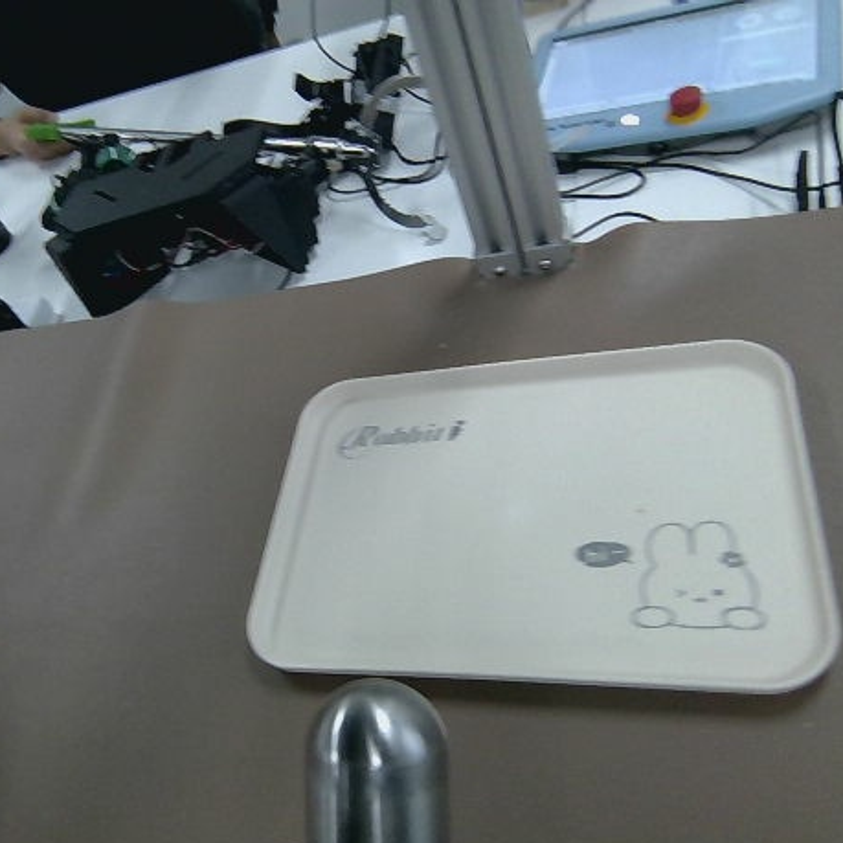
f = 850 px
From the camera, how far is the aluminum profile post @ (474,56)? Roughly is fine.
The camera's distance to the aluminum profile post @ (474,56) comes out to 51 cm.

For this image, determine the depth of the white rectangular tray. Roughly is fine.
Seen from the camera, the white rectangular tray lies at a depth of 47 cm.

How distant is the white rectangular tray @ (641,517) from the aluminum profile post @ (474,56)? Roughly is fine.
As the crow flies, the aluminum profile post @ (474,56) to the white rectangular tray @ (641,517) is 29 cm.

